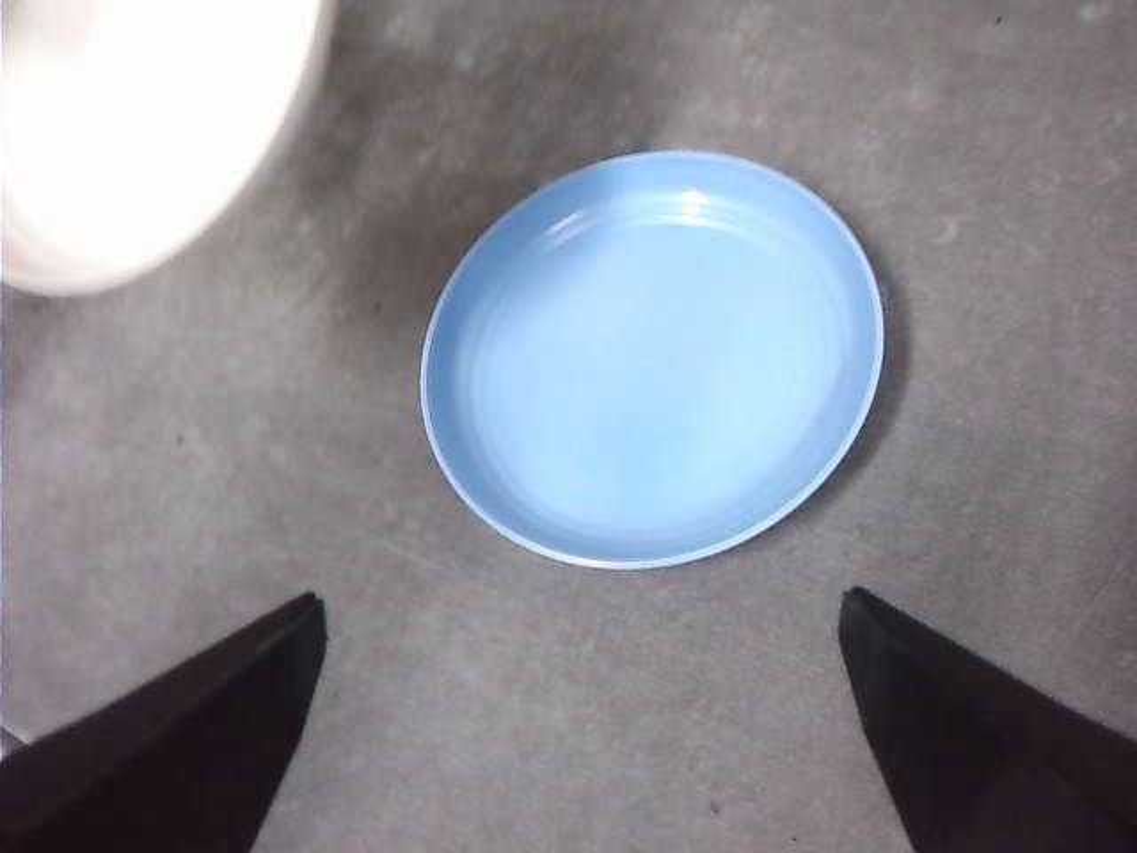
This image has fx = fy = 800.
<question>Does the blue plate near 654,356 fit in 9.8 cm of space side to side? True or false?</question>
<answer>False</answer>
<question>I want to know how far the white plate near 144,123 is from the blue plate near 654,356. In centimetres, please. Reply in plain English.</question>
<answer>Straight line: 22.3 cm.</answer>
